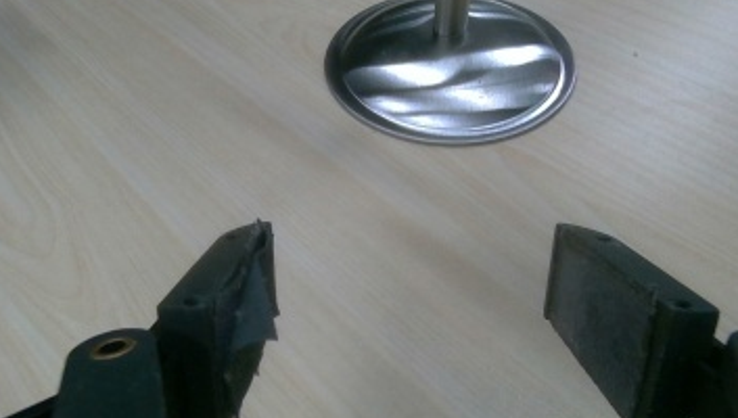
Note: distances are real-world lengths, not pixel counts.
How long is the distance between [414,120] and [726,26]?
0.22 m

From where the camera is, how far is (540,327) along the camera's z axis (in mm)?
178

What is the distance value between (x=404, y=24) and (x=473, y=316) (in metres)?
0.19

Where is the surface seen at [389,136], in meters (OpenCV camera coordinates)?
(0.011, -0.038, 0.242)

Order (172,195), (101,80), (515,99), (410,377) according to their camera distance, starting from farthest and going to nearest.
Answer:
(101,80) → (515,99) → (172,195) → (410,377)

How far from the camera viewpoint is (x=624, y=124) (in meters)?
0.24

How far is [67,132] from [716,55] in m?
0.38

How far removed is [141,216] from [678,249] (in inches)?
9.69

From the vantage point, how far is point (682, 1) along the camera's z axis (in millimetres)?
309

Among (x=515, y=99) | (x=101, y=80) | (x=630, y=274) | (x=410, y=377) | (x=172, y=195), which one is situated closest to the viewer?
(x=630, y=274)

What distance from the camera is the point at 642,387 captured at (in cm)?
7.0

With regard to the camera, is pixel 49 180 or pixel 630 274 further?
pixel 49 180

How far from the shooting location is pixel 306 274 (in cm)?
19.6

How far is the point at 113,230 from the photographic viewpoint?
0.21m

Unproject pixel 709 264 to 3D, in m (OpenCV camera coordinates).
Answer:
(0.145, 0.024, 0.191)

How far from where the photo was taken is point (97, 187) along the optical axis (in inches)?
9.05

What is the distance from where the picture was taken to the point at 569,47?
0.907ft

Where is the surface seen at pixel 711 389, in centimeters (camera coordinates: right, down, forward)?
(4.9, 2.6, 6.4)

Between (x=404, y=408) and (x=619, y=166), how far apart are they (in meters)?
0.16

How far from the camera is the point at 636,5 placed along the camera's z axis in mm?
307

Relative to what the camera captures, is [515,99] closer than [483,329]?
No

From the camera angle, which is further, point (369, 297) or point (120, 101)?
point (120, 101)

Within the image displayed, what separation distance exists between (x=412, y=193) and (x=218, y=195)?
0.10m
